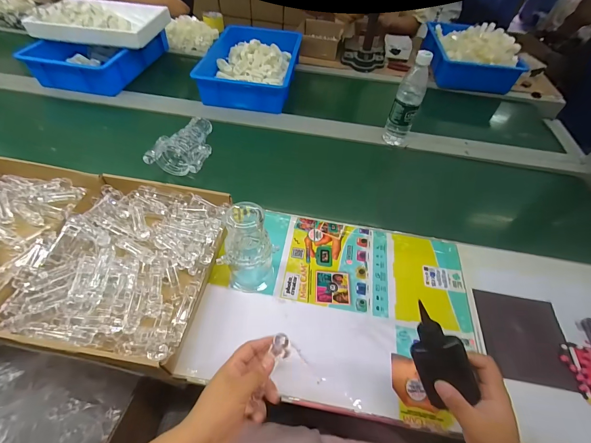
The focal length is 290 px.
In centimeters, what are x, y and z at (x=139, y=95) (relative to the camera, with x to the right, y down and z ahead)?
(-46.8, -37.8, 86.2)

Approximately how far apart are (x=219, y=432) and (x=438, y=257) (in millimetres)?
485

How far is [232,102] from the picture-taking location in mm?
837

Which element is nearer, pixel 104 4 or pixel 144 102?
pixel 144 102

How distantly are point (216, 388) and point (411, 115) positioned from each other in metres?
0.71

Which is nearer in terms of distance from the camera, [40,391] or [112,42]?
[40,391]

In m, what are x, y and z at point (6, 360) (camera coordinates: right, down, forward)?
(-0.503, 0.241, 0.499)

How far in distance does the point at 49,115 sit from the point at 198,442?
99.2cm

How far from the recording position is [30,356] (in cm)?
51.7

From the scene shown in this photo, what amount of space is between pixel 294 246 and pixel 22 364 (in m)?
0.53

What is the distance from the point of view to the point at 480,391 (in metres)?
0.33

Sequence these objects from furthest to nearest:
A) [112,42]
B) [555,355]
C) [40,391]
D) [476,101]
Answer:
[476,101], [112,42], [40,391], [555,355]

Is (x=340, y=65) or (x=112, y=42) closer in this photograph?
(x=112, y=42)

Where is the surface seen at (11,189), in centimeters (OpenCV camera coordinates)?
(-56.6, -6.4, 57.1)

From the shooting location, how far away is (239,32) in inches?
40.42

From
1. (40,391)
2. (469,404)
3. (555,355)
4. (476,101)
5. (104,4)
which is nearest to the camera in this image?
(469,404)

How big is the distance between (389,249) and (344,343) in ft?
0.70

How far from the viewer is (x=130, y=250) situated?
518mm

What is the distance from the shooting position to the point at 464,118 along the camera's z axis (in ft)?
3.87

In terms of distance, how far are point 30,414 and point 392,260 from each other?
70.8 centimetres

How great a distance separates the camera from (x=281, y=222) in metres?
0.59

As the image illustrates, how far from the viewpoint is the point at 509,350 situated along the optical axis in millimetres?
506

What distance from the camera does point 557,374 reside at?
0.46 metres
